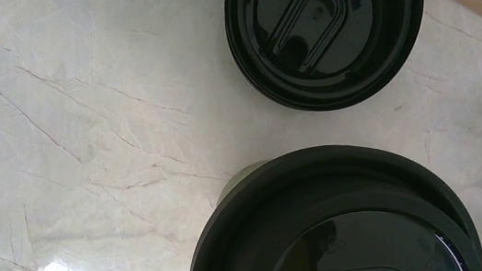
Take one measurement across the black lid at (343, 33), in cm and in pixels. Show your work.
True size ≈ 8.7 cm
Endpoints: (227, 33), (417, 33)
Size in the image = 417 - 227 = 190 px
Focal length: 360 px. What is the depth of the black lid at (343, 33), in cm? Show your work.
Depth = focal length × true size / size in the image = 360 × 8.7 / 190 = 16.5 cm
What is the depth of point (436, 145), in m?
0.217
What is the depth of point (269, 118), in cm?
20.1
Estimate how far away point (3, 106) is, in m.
0.182
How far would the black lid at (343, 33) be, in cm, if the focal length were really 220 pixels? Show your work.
Depth = focal length × true size / size in the image = 220 × 8.7 / 190 = 10.1 cm
